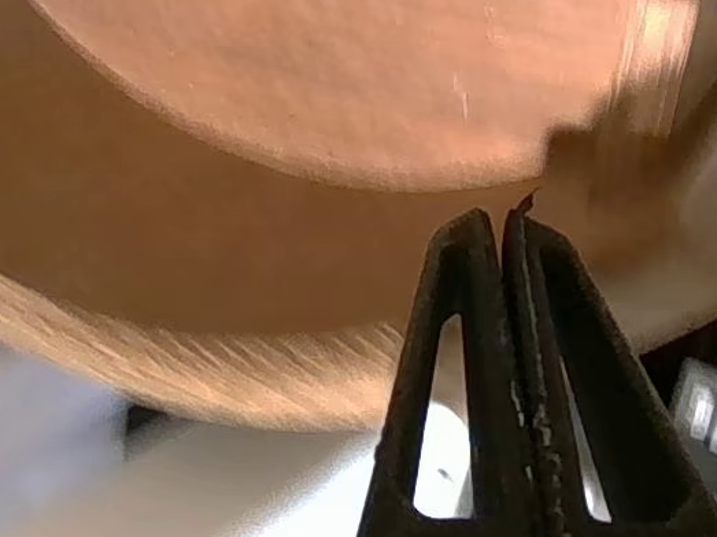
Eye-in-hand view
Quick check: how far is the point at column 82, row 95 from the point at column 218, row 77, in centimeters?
5.2cm
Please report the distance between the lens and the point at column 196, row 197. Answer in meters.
0.284m
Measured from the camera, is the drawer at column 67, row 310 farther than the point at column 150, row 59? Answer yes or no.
no
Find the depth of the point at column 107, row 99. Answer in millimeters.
320mm
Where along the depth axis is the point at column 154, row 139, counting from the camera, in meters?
0.309m
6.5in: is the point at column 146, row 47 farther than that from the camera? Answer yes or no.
yes
